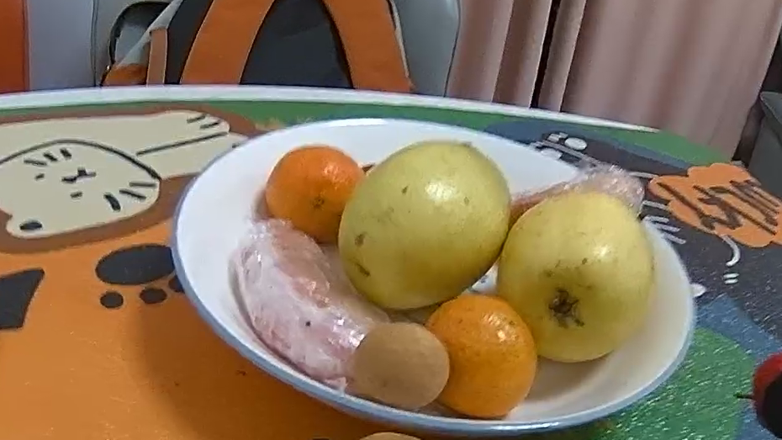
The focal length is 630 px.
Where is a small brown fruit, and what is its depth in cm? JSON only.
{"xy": [400, 364], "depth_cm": 17.6}
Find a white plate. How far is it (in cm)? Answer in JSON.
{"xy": [643, 368], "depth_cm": 19.9}
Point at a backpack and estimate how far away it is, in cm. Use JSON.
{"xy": [275, 24], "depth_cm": 64.6}
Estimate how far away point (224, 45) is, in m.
0.62
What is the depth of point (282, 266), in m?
0.21
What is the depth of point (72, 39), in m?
0.87
